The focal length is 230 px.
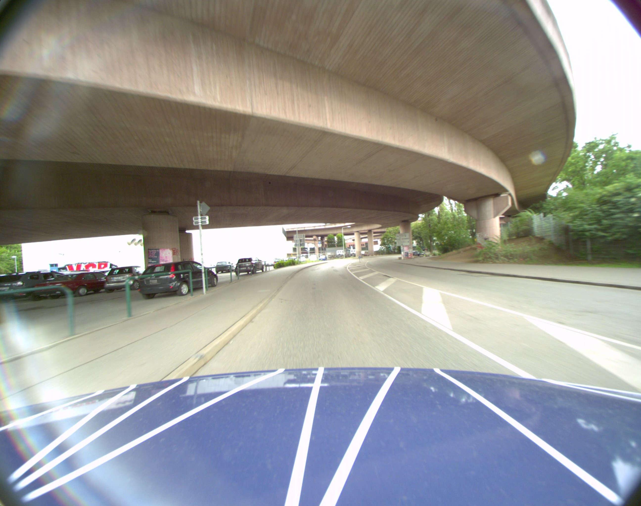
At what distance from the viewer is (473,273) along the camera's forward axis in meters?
14.4

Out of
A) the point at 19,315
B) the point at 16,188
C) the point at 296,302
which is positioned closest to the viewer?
the point at 296,302

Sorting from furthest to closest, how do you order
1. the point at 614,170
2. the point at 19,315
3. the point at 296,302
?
1. the point at 614,170
2. the point at 19,315
3. the point at 296,302

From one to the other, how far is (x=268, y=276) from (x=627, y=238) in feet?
68.2

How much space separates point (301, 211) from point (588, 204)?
19.8 m

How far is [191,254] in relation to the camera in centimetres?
2152

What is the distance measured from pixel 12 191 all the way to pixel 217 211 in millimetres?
9750

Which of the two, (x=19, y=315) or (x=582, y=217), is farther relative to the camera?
(x=582, y=217)

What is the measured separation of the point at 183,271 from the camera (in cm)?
945

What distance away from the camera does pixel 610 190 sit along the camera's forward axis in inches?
508

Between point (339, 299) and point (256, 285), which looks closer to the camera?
point (339, 299)

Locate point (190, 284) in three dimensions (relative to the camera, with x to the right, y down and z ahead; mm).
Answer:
(-5131, 1116, 8785)

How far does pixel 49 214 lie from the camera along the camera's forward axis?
12726 millimetres

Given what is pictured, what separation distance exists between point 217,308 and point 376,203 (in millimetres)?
22091

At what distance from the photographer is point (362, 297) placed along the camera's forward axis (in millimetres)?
8539

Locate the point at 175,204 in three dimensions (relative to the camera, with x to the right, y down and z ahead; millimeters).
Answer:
(-9486, -3298, 14648)

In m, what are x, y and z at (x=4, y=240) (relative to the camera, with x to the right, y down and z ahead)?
(-24.50, -1.15, 17.36)

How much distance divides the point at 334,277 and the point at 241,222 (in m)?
11.5

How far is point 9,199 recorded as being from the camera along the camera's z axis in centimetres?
1174

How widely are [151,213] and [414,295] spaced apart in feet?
53.3

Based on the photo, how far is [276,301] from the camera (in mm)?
8233

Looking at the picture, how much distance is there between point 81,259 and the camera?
107 feet

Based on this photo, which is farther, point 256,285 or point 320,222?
point 320,222
